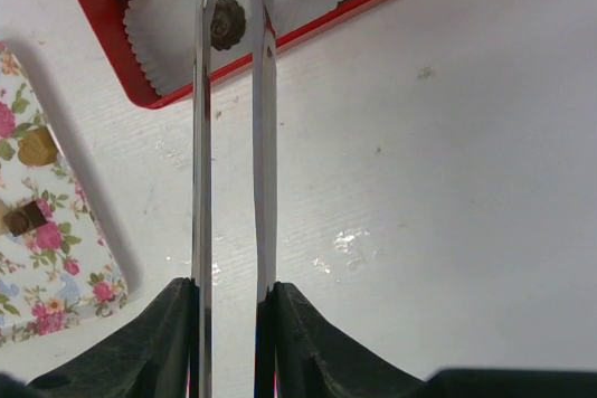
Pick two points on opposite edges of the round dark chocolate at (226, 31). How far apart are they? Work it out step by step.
True size ≈ 2.9 cm
Opposite edges: (223, 49), (234, 0)
Apparent size = √((234 - 223)² + (49 - 0)²) = 50 px
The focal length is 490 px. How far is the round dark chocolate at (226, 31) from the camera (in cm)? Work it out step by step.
Distance from the camera = focal length × true size / apparent size = 490 × 2.9 / 50 = 28.4 cm
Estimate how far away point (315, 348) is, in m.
0.089
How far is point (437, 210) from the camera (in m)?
0.315
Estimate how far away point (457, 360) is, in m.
0.348
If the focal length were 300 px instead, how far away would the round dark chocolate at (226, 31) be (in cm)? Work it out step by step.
Distance from the camera = focal length × true size / apparent size = 300 × 2.9 / 50 = 17.4 cm
